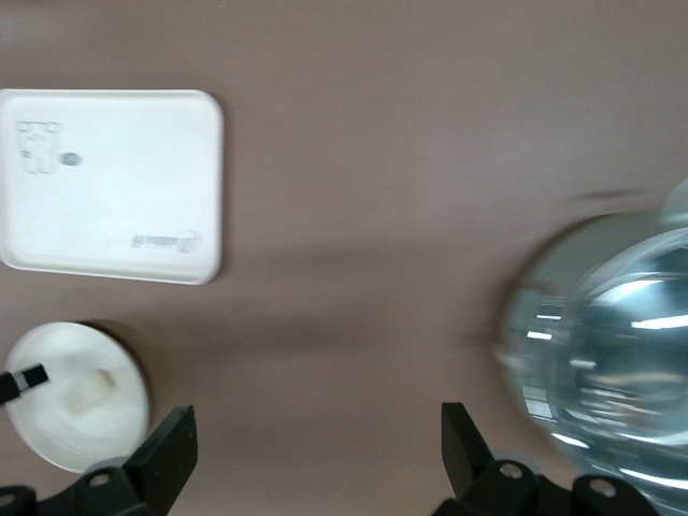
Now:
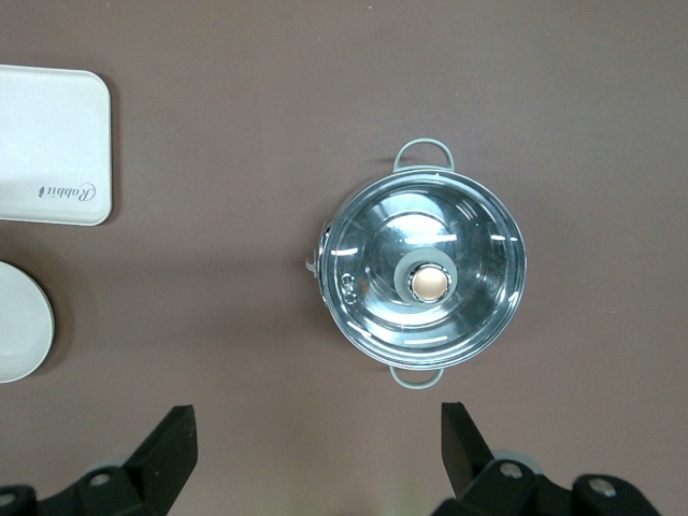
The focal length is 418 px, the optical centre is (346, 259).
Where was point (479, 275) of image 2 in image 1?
out of view
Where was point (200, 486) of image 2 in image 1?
out of view
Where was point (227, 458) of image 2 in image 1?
out of view
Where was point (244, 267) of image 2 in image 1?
[390, 341]
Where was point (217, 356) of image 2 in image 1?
[349, 457]
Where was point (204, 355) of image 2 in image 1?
[332, 454]
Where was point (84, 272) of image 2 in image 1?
[184, 341]
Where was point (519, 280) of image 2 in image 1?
out of view
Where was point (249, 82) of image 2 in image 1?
[405, 92]
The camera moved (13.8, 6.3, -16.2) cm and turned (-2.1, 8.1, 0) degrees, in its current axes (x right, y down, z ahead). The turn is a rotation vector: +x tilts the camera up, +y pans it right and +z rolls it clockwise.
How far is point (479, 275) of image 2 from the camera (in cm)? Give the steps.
Same point in image 1: out of view, so can't triangulate
Depth by eye ~ 55.7 cm
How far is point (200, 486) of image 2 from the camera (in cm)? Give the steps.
Same point in image 1: out of view, so can't triangulate
Depth by eye ~ 69.2 cm
